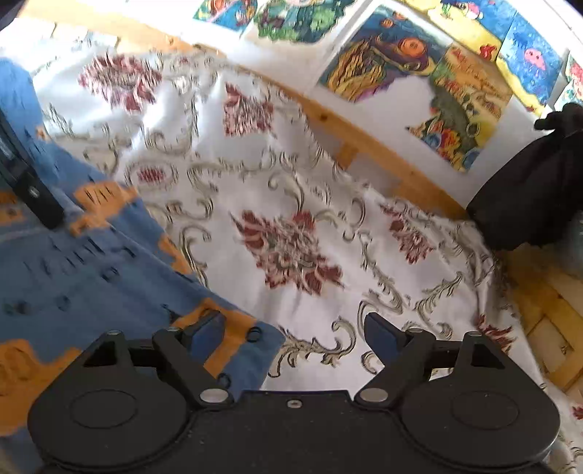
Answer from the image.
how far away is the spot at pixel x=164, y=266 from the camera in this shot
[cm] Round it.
17 centimetres
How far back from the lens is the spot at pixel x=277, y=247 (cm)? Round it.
31 centimetres
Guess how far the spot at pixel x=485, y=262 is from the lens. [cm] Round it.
45 centimetres
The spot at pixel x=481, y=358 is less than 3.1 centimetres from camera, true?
no
